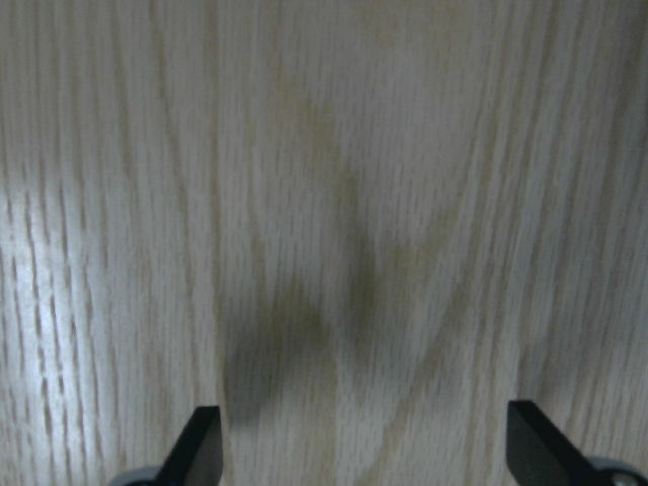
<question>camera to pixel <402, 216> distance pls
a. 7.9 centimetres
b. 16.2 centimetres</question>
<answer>b</answer>
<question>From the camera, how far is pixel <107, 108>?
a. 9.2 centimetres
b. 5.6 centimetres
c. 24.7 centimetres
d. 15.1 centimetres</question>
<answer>d</answer>
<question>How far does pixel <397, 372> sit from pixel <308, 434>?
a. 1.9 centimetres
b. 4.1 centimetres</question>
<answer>b</answer>
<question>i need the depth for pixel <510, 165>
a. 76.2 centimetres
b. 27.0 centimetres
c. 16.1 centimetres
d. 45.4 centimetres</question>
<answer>c</answer>
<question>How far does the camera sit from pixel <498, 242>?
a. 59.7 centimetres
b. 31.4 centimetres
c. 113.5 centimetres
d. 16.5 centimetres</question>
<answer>d</answer>
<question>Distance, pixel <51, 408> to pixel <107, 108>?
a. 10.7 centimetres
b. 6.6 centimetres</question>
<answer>a</answer>
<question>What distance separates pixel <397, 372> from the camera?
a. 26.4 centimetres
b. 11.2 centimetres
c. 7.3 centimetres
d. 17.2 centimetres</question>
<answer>d</answer>
